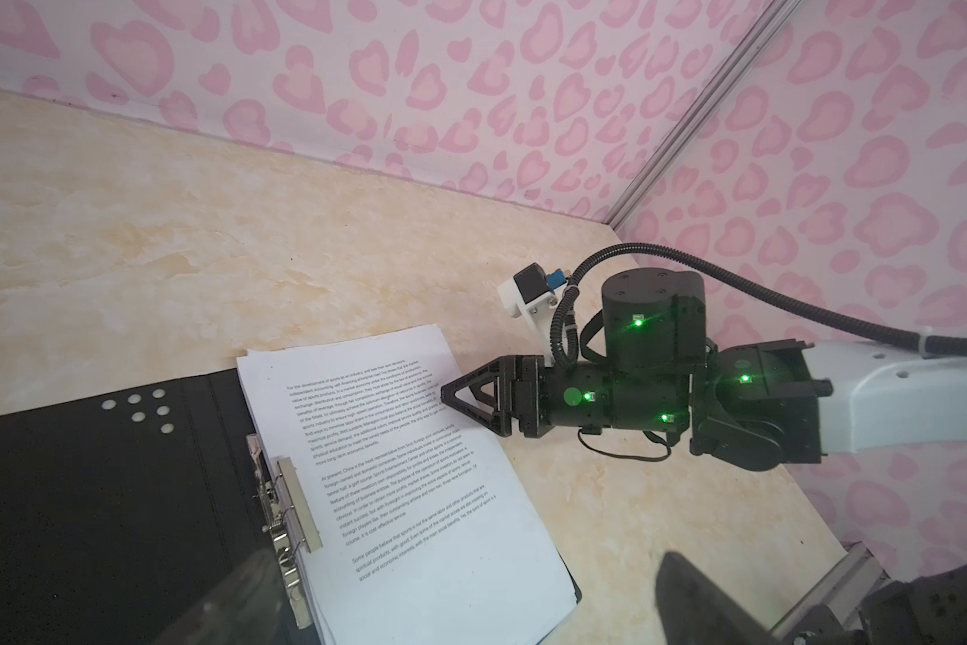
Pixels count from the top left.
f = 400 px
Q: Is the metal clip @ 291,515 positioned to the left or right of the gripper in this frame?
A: left
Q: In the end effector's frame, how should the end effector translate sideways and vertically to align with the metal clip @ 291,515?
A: It's 125 mm left and 147 mm down.
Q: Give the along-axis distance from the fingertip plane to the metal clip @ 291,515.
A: 151 mm along the approach axis.
